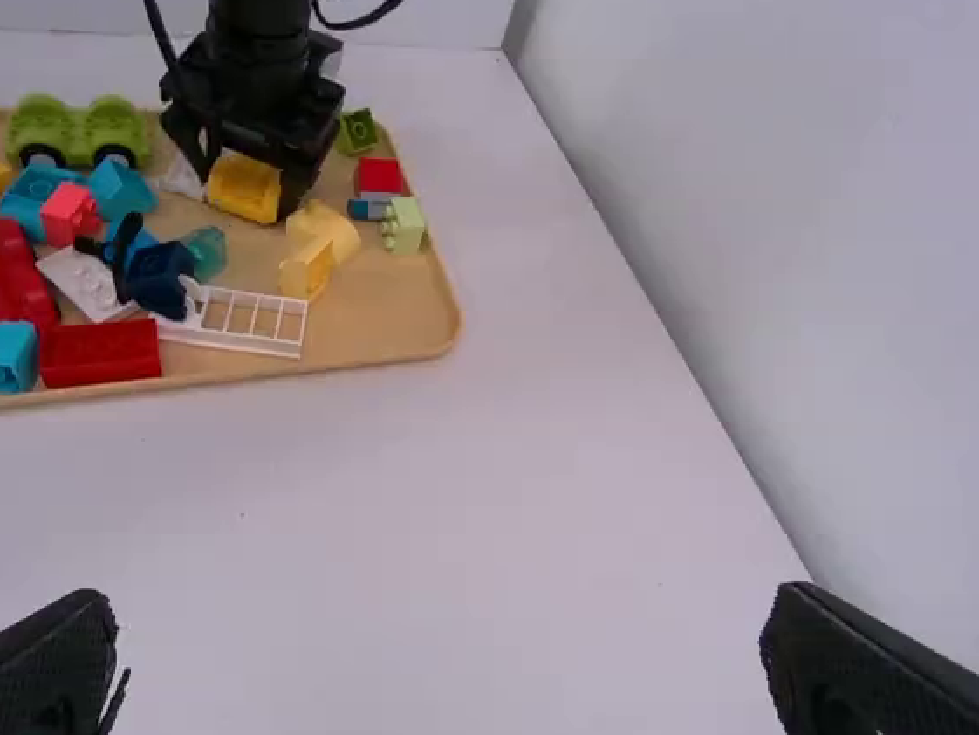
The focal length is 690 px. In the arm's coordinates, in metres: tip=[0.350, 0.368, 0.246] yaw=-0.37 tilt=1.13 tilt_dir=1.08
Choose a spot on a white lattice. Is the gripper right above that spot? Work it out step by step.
White lattice: at (267, 322)
Where the gripper would land: below the image
Offset right in the image ≈ -0.057 m
Offset up in the image ≈ 0.279 m
Image right, in the arm's axes = (cos(yaw), sin(yaw)) = (cos(-0.37), sin(-0.37)) = (0.932, -0.362)
Image up, in the arm's axes = (-sin(yaw), cos(yaw)) = (0.362, 0.932)
Move = offset right × image right + offset up × image up = -0.057 × (0.932, -0.362) + 0.279 × (0.362, 0.932) = (0.048, 0.281) m
New position = tip + move = (0.350, 0.368) + (0.048, 0.281) = (0.398, 0.649) m
Length of the move = √(0.048² + 0.281²) = 0.285 m
Lined up (within 0.02 m)? 0.285 ≥ 0.02, so no
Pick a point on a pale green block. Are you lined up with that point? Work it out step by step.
Pale green block: at (405, 226)
Where the gripper would land: below the image
Offset right in the image ≈ 0.029 m
Offset up in the image ≈ 0.367 m
Image right, in the arm's axes = (cos(yaw), sin(yaw)) = (cos(-0.37), sin(-0.37)) = (0.932, -0.362)
Image up, in the arm's axes = (-sin(yaw), cos(yaw)) = (0.362, 0.932)
Move = offset right × image right + offset up × image up = 0.029 × (0.932, -0.362) + 0.367 × (0.362, 0.932) = (0.160, 0.332) m
New position = tip + move = (0.350, 0.368) + (0.160, 0.332) = (0.510, 0.700) m
Length of the move = √(0.160² + 0.332²) = 0.369 m
Lined up (within 0.02 m)? 0.369 ≥ 0.02, so no
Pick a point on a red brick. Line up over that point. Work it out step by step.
Red brick: at (100, 355)
Where the gripper would land: below the image
Offset right in the image ≈ -0.145 m
Offset up in the image ≈ 0.221 m
Image right, in the arm's axes = (cos(yaw), sin(yaw)) = (cos(-0.37), sin(-0.37)) = (0.932, -0.362)
Image up, in the arm's axes = (-sin(yaw), cos(yaw)) = (0.362, 0.932)
Move = offset right × image right + offset up × image up = -0.145 × (0.932, -0.362) + 0.221 × (0.362, 0.932) = (-0.055, 0.258) m
New position = tip + move = (0.350, 0.368) + (-0.055, 0.258) = (0.295, 0.626) m
Length of the move = √((-0.055)² + 0.258²) = 0.264 m
Lined up before moving (within 0.02 m)? 0.264 ≥ 0.02, so no
